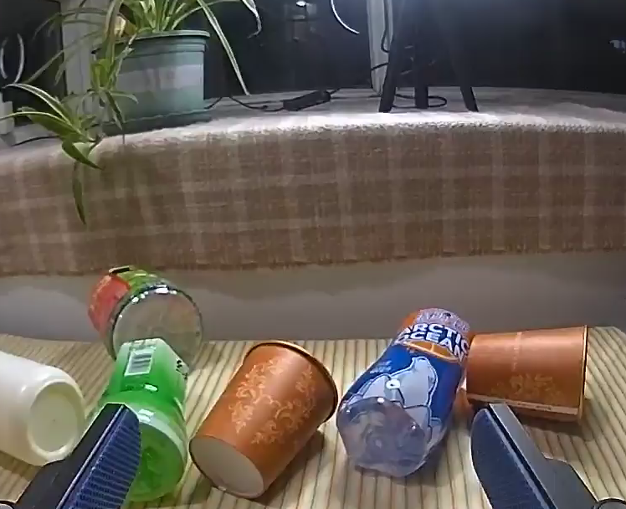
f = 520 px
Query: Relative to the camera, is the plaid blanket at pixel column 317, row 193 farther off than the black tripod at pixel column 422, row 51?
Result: No
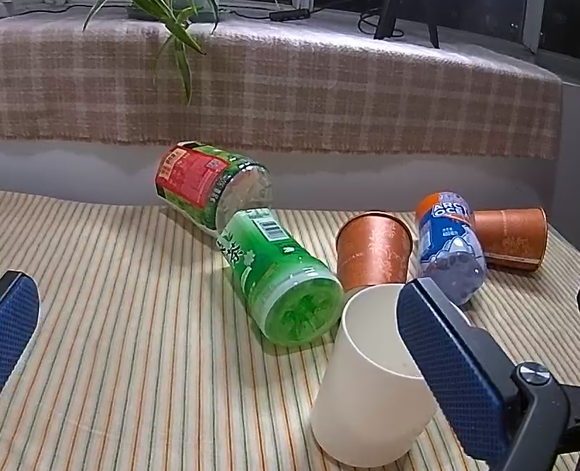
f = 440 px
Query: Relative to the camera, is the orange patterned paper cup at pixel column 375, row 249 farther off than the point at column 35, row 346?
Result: Yes
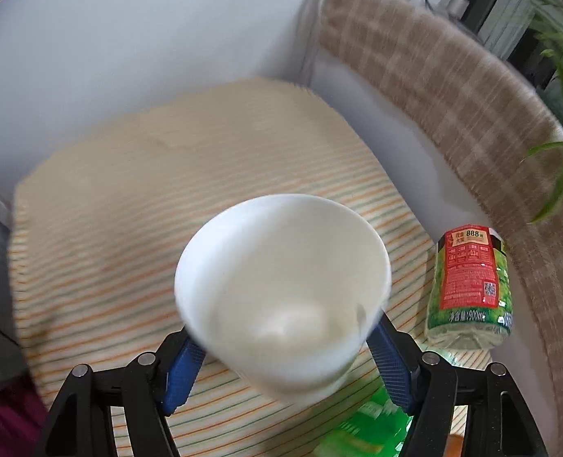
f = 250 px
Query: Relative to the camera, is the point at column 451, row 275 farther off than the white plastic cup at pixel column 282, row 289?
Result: Yes
